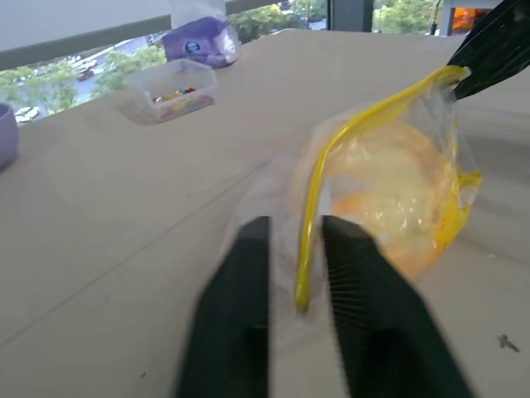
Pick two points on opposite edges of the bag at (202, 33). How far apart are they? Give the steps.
Physical size ≈ 11.2 cm
Opposite edges: (168, 33), (236, 33)
Size in the image = 236 - 168 = 68 px
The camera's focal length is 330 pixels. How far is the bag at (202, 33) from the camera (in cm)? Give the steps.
Distance = focal length × physical size / size in the image = 330 × 11.2 / 68 = 54.4 cm
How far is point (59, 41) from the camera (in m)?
0.565
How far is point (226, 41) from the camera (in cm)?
54.0
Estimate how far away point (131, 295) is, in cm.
19.7
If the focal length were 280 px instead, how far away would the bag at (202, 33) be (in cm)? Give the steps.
Distance = focal length × physical size / size in the image = 280 × 11.2 / 68 = 46.1 cm
